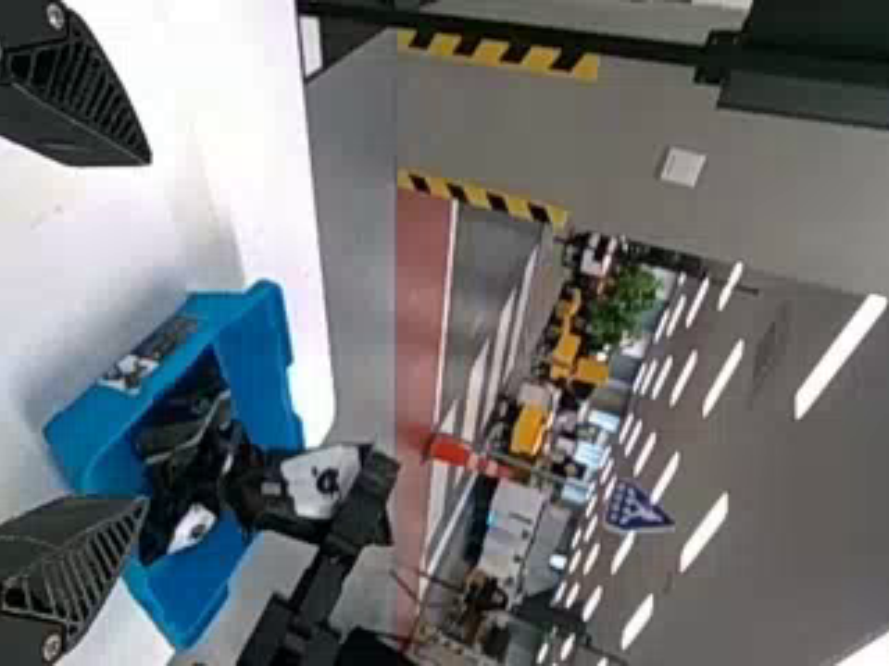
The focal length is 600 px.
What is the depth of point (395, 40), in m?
2.38
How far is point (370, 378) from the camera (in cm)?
339.3
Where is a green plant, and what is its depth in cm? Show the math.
Position in the image: (615, 312)
Endpoints: (605, 296), (639, 325)
Apparent span = sqrt((639 - 605)**2 + (325 - 296)**2) = 45 px
Physical span ~ 78.9 cm
Distance = focal length * physical span / apparent span = 600 * 78.9 / 45 = 1052.0 cm
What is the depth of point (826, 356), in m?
4.36
